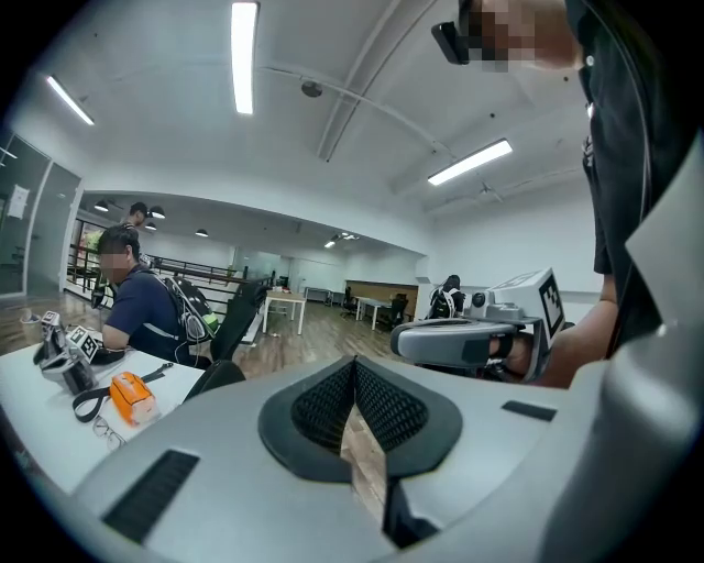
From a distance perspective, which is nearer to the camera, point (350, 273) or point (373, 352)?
point (373, 352)

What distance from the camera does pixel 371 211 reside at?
3.171 meters

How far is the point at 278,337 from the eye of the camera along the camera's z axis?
290.3 centimetres

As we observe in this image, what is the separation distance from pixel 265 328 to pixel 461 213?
15.611 ft

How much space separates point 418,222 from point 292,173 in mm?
2898

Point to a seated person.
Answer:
(144, 307)

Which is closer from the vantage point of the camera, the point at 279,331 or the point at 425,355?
the point at 425,355

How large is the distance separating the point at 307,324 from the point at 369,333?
161.6 cm

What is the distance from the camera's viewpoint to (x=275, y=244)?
5.490 m

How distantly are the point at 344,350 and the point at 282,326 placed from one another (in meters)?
1.684

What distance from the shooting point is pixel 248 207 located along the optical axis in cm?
233.1

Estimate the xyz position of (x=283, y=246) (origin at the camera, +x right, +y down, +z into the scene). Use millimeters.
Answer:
(-2421, -1024, 5584)

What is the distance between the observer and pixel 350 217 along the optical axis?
2.993 metres

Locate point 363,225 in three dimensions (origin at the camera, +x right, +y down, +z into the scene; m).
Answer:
(0.231, -0.956, 3.094)

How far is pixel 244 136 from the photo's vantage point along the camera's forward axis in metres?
2.150

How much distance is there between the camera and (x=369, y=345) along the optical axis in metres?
3.261

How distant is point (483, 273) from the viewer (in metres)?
2.594

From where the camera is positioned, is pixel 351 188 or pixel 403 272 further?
pixel 403 272
